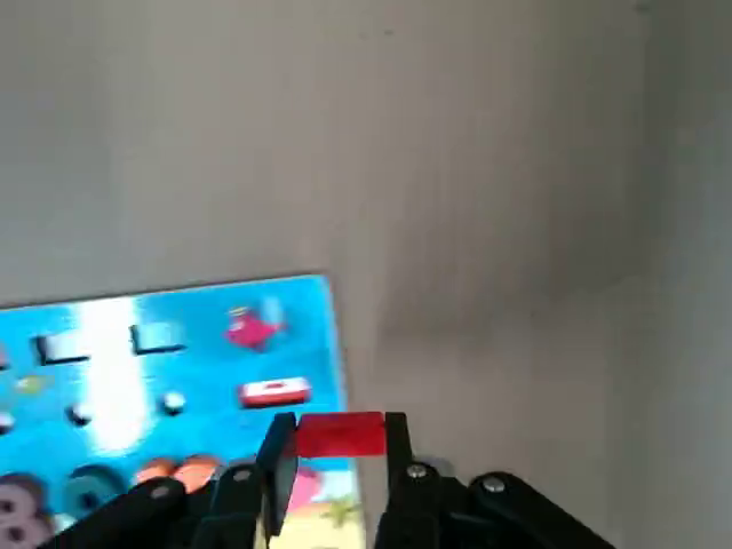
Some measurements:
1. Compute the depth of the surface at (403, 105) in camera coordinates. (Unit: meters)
0.198 meters
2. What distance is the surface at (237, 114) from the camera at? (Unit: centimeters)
20.0 centimeters
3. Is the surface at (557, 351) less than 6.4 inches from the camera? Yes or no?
no
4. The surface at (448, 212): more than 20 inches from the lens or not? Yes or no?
no
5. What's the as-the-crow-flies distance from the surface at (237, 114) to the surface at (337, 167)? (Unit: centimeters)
5.1 centimeters
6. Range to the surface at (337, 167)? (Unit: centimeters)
20.3 centimeters
